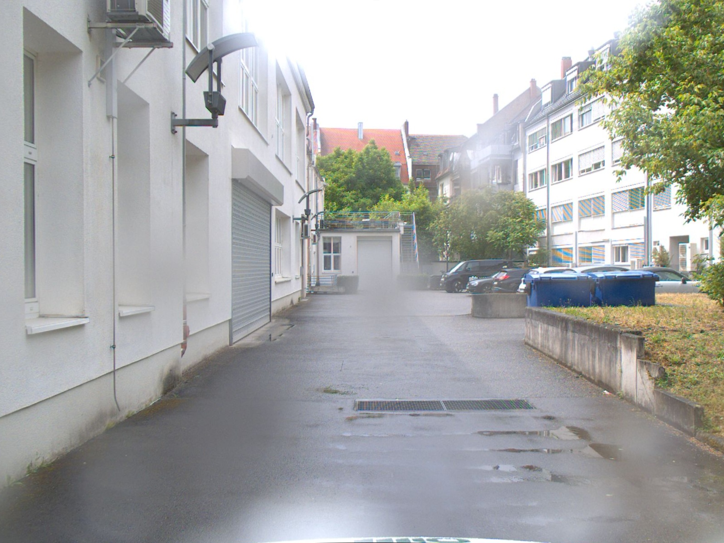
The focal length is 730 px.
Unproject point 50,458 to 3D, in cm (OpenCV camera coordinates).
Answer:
(-243, 139, 575)

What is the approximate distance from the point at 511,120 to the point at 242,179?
214ft

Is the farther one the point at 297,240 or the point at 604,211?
the point at 604,211

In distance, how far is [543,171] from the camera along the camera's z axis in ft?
191

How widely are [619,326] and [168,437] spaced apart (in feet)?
19.9

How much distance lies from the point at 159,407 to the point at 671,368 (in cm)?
596

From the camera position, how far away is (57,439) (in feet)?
19.2

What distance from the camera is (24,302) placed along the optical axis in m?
5.25

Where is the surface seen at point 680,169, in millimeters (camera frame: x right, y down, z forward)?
(4862, -1484, 11083)

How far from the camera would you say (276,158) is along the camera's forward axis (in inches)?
871

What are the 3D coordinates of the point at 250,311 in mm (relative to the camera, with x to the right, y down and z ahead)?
(-2574, 886, 17016)

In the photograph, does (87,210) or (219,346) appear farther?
(219,346)

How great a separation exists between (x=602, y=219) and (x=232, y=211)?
37.7 metres

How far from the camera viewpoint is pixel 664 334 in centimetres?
919

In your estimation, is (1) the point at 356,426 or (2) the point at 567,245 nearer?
(1) the point at 356,426

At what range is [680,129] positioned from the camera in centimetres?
943

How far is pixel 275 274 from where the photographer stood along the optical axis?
24455 millimetres

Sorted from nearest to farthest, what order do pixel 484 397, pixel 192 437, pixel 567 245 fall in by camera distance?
pixel 192 437, pixel 484 397, pixel 567 245

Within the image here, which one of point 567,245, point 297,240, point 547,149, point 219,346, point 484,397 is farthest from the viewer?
point 547,149

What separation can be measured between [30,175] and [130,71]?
74.1 inches

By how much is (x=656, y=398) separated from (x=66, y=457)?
5.98 metres

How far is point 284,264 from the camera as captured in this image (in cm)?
2673

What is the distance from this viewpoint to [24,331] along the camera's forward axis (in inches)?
206
